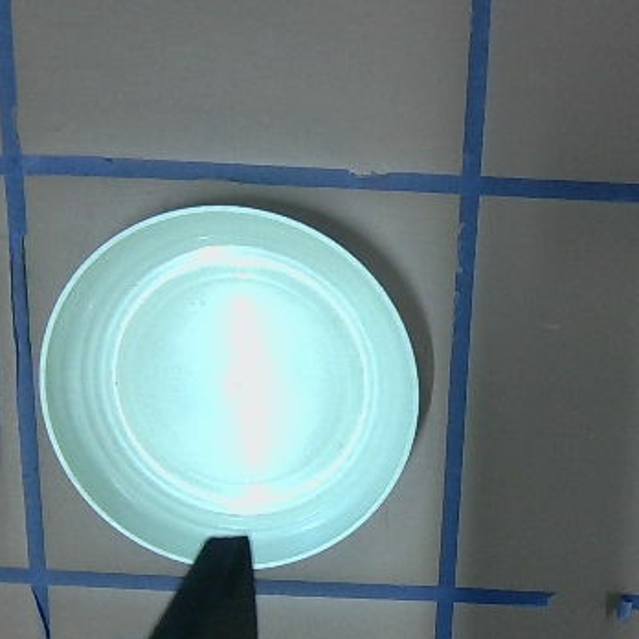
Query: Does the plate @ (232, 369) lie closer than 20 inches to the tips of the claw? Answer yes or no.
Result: Yes
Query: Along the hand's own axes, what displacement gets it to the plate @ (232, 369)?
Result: Left: 5.3 inches; down: 1.4 inches; forward: 11.9 inches
